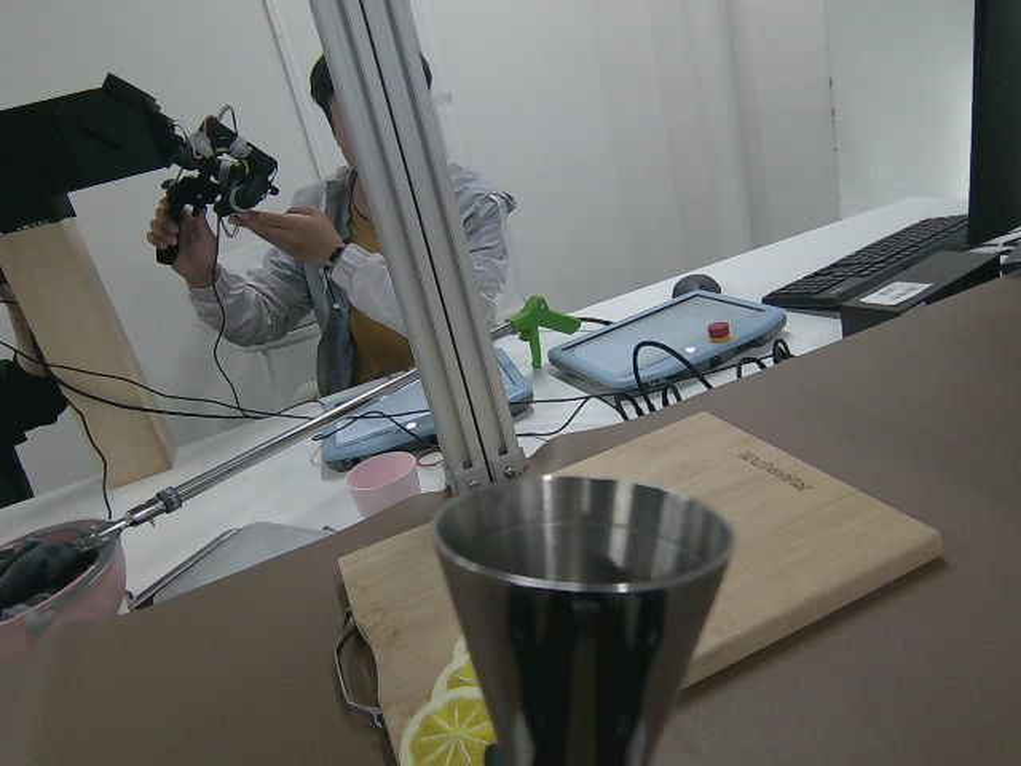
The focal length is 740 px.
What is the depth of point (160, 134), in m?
1.037
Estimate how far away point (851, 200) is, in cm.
220.5
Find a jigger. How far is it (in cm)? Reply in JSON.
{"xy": [527, 557], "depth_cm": 13.6}
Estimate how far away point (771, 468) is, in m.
0.534
